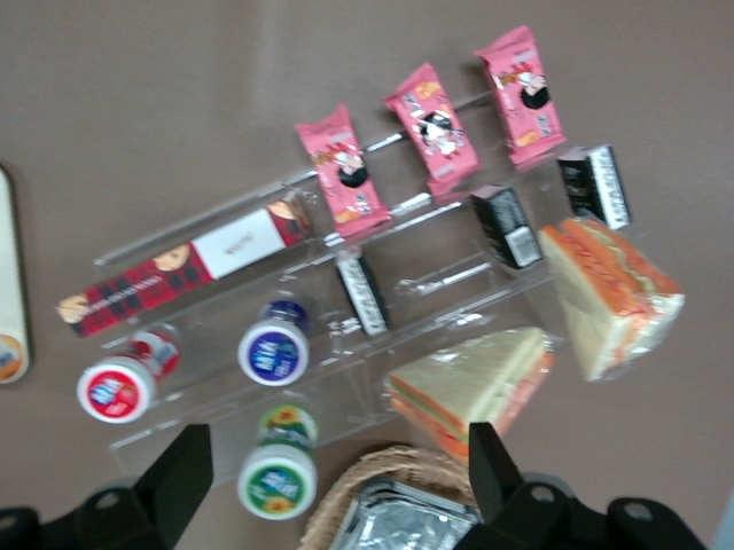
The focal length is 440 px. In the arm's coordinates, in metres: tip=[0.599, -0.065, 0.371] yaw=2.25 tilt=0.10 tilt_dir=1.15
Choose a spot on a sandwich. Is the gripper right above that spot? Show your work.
Sandwich: pixel (623, 304)
Spot straight below the gripper: (350, 279)
Offset right in the image ≈ 0.186 m
Offset up in the image ≈ 0.001 m
Image right, in the arm's axes = (cos(yaw), sin(yaw)) = (cos(2.25), sin(2.25)) = (-0.628, 0.778)
Image up, in the arm's axes = (-sin(yaw), cos(yaw)) = (-0.778, -0.628)
Move = offset right * image right + offset up * image up = 0.186 * (-0.628, 0.778) + 0.001 * (-0.778, -0.628) = (-0.118, 0.144) m
Goal = tip + move = (0.599, -0.065) + (-0.118, 0.144) = (0.481, 0.079) m
Length of the move = sqrt((-0.118)^2 + 0.144^2) = 0.186 m
Lined up (within 0.02 m)? 0.186 >= 0.02, so no
